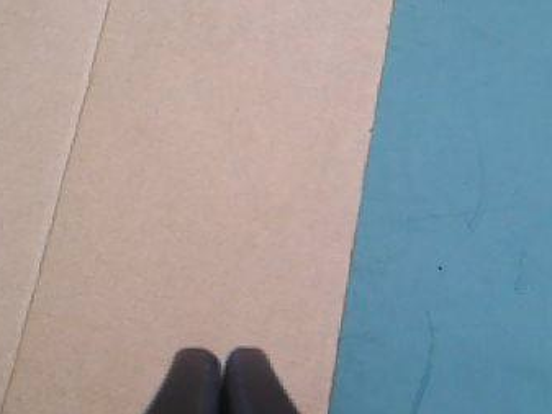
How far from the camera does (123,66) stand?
0.28m

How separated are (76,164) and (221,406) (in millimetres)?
181

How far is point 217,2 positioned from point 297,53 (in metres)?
0.03

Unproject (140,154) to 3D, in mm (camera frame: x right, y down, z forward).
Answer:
(-46, -18, 268)

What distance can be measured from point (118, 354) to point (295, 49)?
11.9cm

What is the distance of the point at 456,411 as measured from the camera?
0.824 feet

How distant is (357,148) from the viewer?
0.889 feet

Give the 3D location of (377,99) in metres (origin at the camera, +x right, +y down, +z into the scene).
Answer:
(0.034, -0.037, 0.277)

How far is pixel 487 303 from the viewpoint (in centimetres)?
26.0

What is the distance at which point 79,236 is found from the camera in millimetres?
260

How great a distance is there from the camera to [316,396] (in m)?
0.25

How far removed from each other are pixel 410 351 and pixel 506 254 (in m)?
0.04

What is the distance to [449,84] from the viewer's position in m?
0.28

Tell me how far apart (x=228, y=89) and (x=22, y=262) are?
9.0 centimetres

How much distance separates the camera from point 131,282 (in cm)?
25.6

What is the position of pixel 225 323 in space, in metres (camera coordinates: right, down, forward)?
(-0.016, 0.036, 0.253)

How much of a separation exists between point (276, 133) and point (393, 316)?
0.07 meters

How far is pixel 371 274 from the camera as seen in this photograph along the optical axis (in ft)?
0.86
